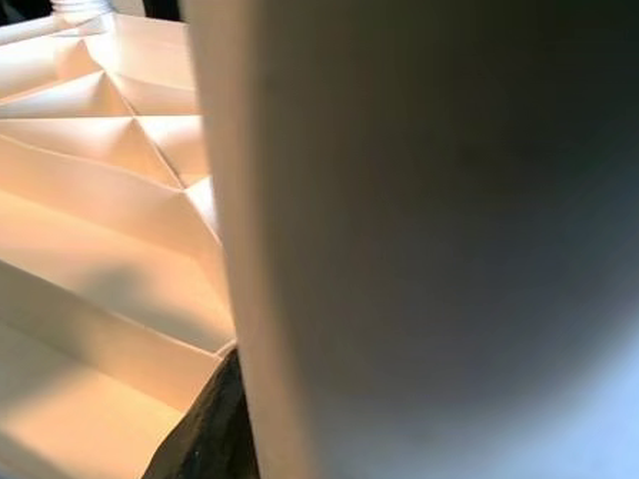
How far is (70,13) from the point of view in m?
0.48

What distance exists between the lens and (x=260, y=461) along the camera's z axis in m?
0.06

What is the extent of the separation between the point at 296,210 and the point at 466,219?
0.048 feet

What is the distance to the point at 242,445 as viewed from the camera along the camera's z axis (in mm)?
63

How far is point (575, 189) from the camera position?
4.2 centimetres

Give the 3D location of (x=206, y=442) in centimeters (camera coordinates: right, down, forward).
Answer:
(-1.3, 2.3, 6.4)

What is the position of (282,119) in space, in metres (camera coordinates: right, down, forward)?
(-0.003, -0.010, 0.047)

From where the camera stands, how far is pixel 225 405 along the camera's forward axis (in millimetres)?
68

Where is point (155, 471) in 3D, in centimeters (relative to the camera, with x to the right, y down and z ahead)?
(-1.9, 2.6, 6.5)

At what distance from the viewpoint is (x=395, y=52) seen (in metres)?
0.04

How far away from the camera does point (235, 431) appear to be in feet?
0.21

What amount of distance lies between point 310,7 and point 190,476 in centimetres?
4.8

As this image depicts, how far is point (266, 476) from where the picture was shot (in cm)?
6.0

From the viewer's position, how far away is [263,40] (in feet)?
0.15

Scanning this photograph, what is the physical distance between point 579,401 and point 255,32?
0.04 m

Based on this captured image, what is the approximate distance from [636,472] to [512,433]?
13 mm
